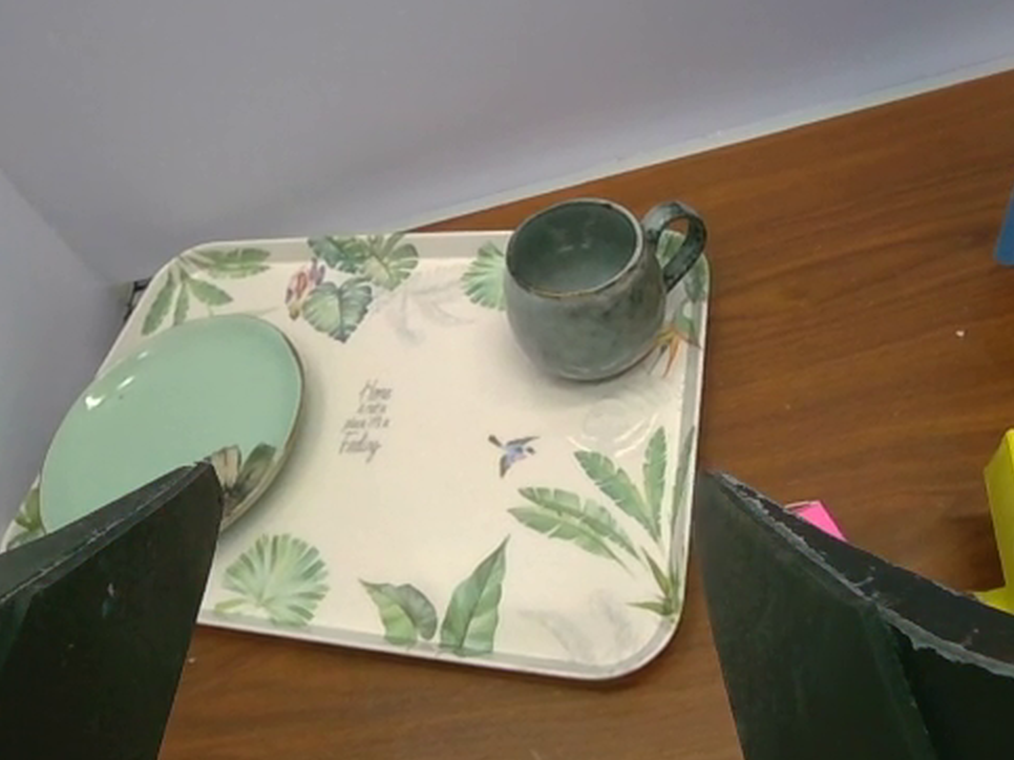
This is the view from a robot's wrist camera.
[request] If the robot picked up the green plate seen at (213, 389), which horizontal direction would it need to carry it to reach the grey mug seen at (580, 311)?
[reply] right
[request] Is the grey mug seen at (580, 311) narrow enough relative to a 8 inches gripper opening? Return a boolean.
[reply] true
